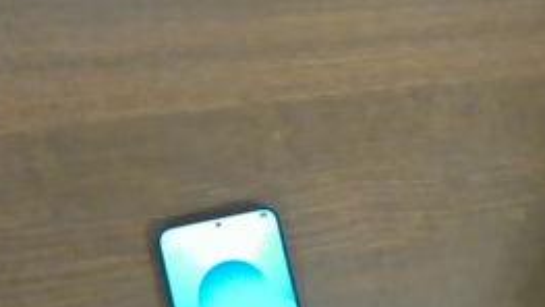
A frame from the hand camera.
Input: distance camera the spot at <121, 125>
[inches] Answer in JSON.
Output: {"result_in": 17.0}
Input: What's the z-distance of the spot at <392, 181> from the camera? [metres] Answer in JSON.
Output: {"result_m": 0.457}
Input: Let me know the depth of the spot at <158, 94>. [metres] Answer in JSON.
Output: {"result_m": 0.442}
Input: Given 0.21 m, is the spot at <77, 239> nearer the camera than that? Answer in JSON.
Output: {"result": false}
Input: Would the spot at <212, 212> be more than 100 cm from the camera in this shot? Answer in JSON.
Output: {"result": false}
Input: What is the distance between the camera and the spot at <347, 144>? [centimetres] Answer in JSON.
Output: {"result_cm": 45.8}
